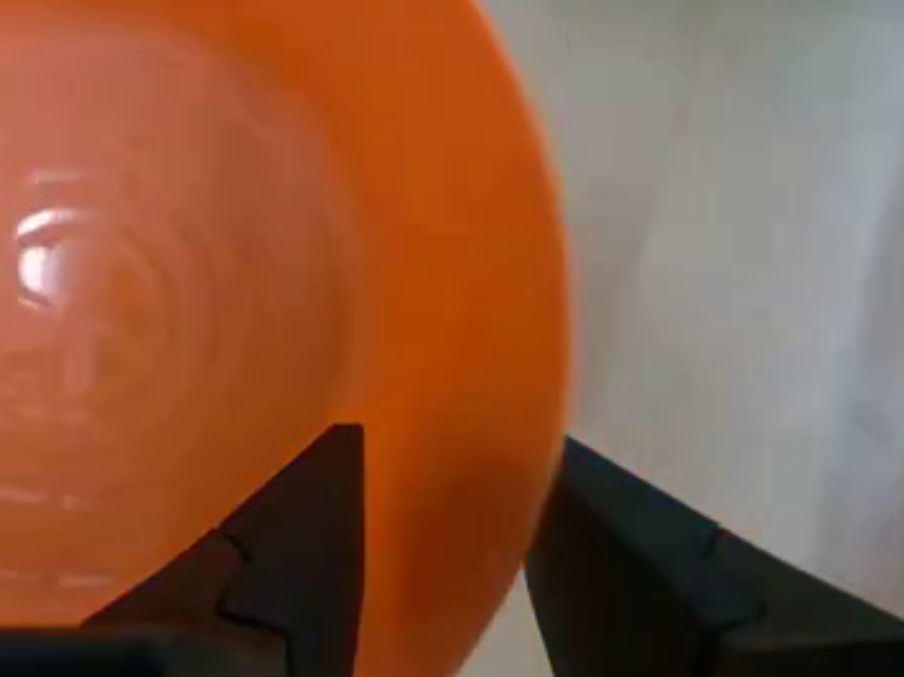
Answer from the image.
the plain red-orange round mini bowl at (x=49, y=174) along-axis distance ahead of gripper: 2.2 cm
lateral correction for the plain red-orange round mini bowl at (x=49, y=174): Left
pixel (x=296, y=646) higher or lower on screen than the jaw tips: Lower
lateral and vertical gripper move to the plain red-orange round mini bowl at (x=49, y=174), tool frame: Left: 5.6 cm; up: 3.5 cm
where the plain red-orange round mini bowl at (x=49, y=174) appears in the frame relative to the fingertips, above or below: Above
